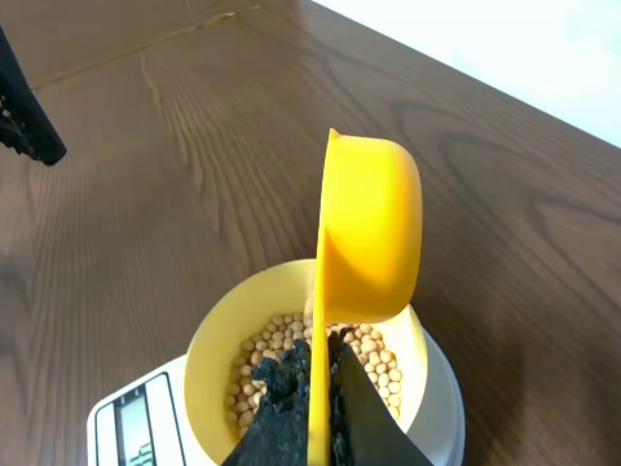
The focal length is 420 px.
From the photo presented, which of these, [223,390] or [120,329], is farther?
[120,329]

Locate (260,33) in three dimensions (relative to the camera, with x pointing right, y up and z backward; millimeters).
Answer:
(-88, 355, -740)

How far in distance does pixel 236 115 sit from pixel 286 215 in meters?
0.22

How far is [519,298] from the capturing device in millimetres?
293

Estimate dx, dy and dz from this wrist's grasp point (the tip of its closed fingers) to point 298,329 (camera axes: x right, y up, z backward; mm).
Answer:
(-6, -23, -155)

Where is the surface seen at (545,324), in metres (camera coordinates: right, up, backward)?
(0.155, -0.060, -0.277)

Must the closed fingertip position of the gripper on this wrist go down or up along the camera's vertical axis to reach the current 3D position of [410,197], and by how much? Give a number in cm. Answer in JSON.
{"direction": "up", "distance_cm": 4.4}

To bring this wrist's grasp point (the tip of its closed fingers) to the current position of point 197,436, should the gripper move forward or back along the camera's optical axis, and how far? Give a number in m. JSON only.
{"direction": "forward", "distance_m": 0.093}

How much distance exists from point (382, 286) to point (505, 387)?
0.19 m

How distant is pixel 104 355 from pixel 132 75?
1.803ft

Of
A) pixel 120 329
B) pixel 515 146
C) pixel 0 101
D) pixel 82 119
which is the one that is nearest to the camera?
pixel 0 101

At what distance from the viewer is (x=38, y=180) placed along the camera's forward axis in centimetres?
52.9

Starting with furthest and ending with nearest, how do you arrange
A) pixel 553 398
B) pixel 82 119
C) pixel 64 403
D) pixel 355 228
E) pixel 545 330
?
pixel 82 119 → pixel 64 403 → pixel 545 330 → pixel 553 398 → pixel 355 228

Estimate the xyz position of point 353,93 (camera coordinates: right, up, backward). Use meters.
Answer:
(0.055, 0.177, -0.532)

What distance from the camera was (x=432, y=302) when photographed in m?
0.30

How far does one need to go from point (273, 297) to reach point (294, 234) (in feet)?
0.43

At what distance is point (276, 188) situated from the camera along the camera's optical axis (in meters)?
0.43

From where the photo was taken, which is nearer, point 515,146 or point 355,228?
point 355,228

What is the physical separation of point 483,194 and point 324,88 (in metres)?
0.28

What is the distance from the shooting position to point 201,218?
1.372ft

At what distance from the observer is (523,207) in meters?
0.35

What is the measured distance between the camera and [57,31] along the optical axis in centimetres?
72.6

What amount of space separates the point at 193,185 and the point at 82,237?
126mm

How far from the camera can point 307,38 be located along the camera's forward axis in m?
0.68

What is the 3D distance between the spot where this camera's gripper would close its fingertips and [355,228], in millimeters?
40

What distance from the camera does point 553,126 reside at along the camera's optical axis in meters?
0.41

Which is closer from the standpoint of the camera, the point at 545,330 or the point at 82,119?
the point at 545,330
